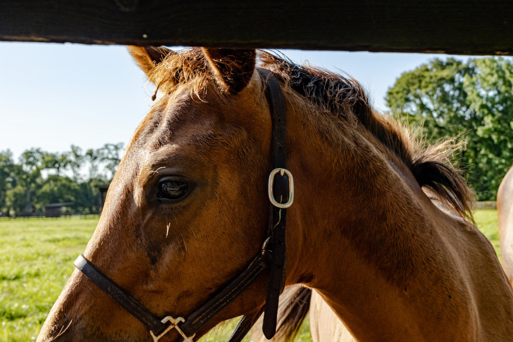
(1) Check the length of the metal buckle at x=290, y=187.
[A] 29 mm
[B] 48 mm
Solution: B
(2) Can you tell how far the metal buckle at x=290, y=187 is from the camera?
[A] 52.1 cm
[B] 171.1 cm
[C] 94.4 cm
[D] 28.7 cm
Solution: A
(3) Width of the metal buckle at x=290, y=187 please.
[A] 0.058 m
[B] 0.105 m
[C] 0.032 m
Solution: C
